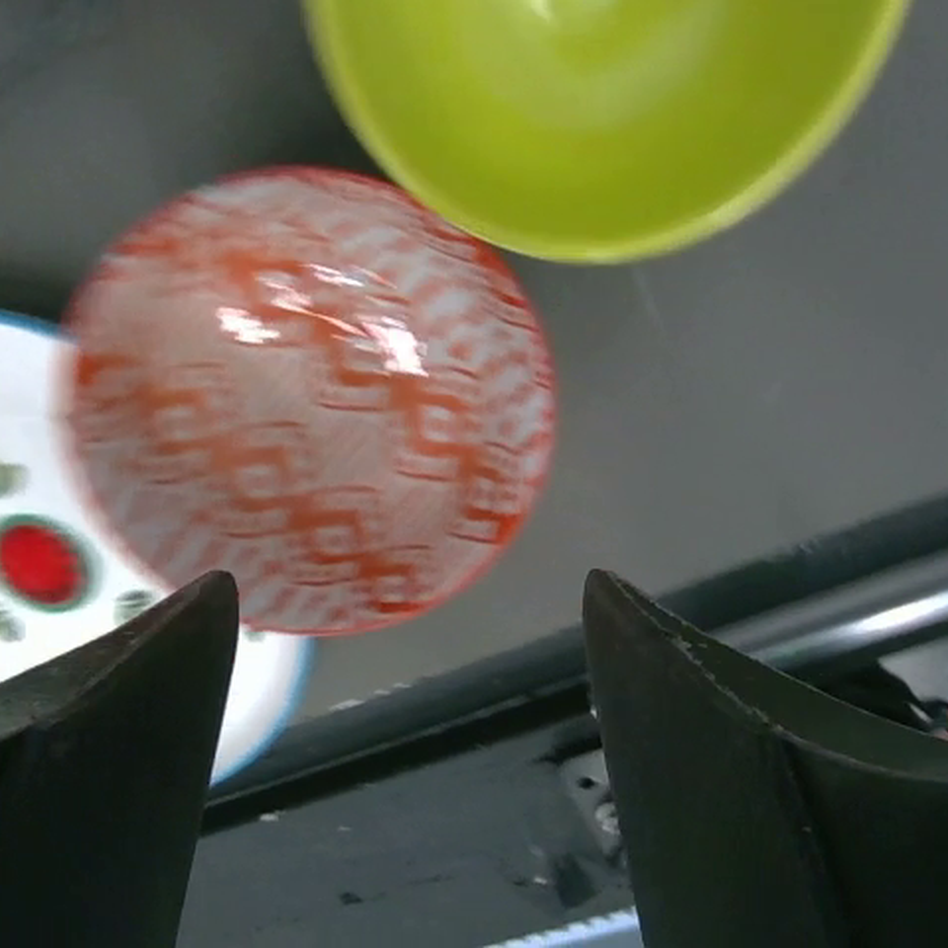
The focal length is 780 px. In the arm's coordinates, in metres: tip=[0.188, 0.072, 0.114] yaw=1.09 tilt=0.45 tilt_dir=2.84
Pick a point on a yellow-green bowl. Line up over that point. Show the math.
Yellow-green bowl: pixel (575, 129)
Going straight down, the gripper lands at: (442, 405)
Offset right in the image ≈ 0.033 m
Offset up in the image ≈ 0.080 m
Image right, in the arm's axes = (cos(yaw), sin(yaw)) = (cos(1.09), sin(1.09)) = (0.462, 0.887)
Image up, in the arm's axes = (-sin(yaw), cos(yaw)) = (-0.887, 0.462)
Move = offset right * image right + offset up * image up = 0.033 * (0.462, 0.887) + 0.080 * (-0.887, 0.462) = (-0.056, 0.066) m
New position = tip + move = (0.188, 0.072) + (-0.056, 0.066) = (0.132, 0.138) m
Length of the move = sqrt((-0.056)^2 + 0.066^2) = 0.087 m
Lined up already (within 0.02 m)? 0.087 >= 0.02, so no
